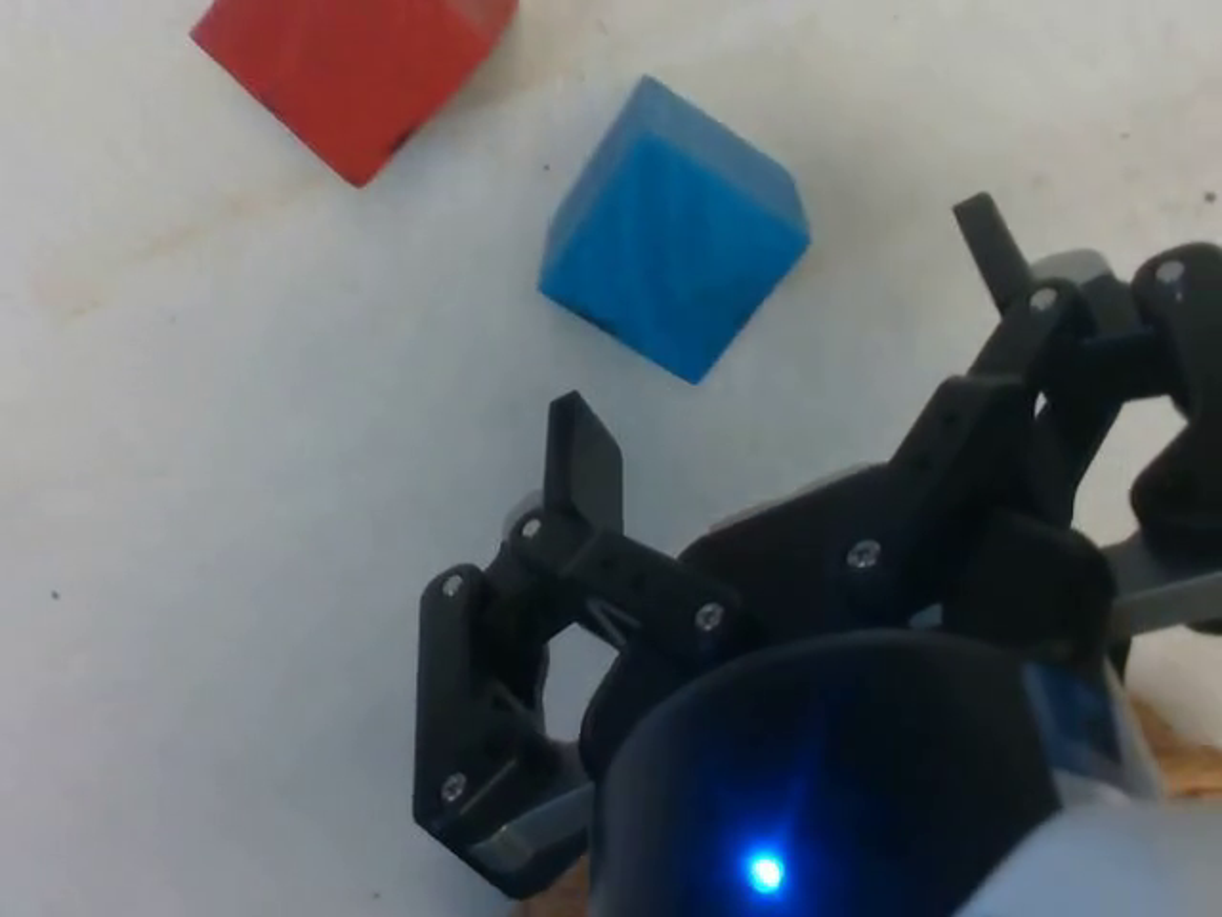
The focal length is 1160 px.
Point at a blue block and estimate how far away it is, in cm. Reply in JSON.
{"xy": [680, 224], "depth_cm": 27.6}
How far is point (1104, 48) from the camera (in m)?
0.302
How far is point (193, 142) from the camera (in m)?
0.325
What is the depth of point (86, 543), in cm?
40.2
